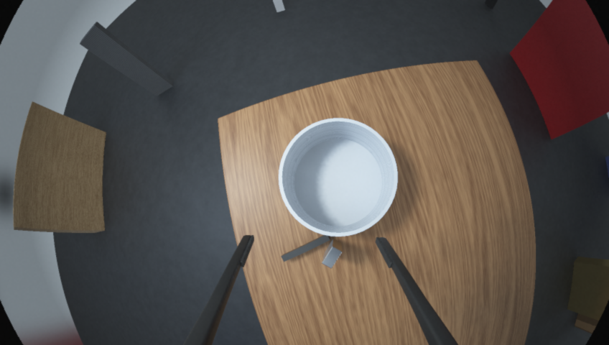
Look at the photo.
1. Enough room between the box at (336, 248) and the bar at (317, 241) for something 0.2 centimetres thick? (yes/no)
Yes
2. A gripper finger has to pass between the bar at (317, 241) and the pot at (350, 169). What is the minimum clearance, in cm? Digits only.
0.6
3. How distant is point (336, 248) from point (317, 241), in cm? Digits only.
4.8
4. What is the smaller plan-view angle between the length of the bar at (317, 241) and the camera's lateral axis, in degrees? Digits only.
28
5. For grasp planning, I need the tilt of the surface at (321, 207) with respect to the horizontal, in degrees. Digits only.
0
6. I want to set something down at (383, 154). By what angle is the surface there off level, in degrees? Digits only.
89
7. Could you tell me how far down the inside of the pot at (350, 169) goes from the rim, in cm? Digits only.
5.5
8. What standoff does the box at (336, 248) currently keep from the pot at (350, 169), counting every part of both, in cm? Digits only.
1.1
